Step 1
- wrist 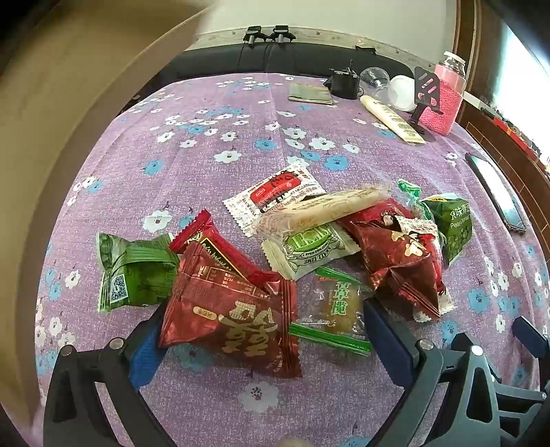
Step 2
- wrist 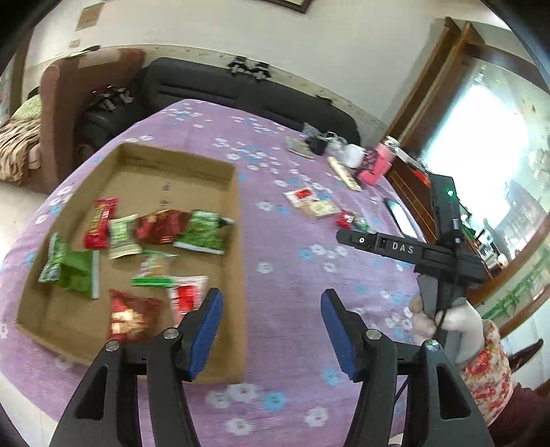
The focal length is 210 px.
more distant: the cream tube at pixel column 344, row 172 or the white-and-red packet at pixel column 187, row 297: the cream tube
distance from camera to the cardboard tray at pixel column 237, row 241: 8.9 in
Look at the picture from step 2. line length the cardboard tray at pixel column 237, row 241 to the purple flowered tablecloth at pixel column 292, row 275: 3.5 in
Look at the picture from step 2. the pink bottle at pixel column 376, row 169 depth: 23.6 in
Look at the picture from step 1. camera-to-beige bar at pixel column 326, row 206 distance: 4.7 in
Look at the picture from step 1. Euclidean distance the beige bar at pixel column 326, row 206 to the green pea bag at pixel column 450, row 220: 4.1 in
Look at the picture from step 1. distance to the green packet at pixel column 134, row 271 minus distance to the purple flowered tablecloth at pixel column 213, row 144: -4.7 in
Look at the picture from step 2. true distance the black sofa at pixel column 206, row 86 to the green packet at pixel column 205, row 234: 58.4 in
